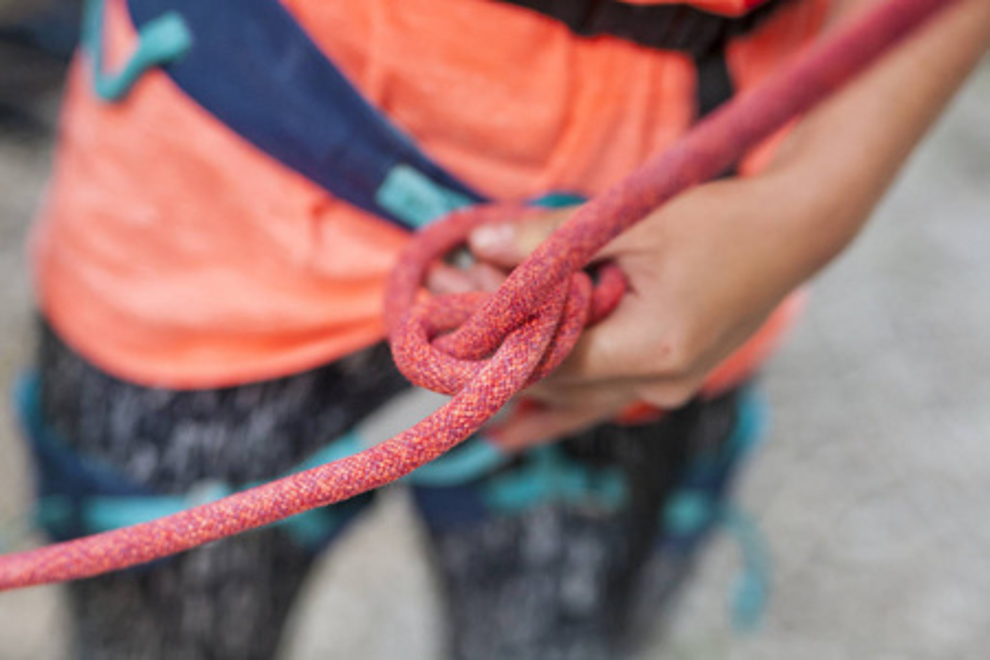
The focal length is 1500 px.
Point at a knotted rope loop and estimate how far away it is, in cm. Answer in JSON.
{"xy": [449, 315], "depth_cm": 48.6}
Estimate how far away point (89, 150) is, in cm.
57.9
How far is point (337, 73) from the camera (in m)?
0.52
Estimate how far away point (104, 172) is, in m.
0.57
